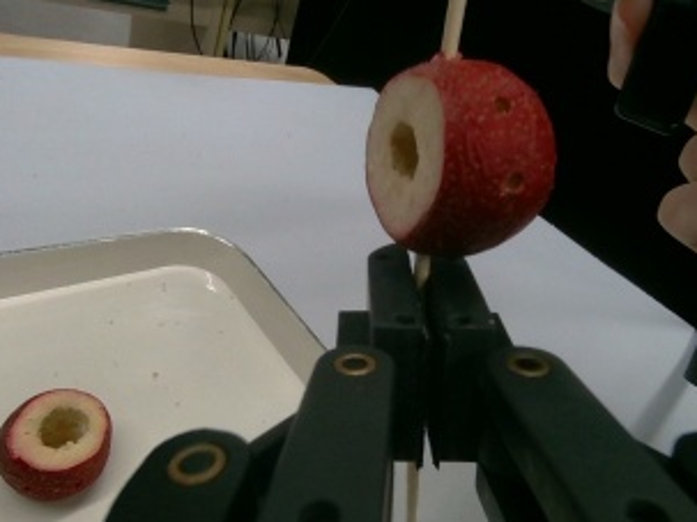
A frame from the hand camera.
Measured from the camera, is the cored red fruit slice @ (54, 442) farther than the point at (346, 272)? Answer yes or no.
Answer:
no
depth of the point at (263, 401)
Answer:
20.3 cm
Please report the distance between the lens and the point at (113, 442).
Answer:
17.0 cm
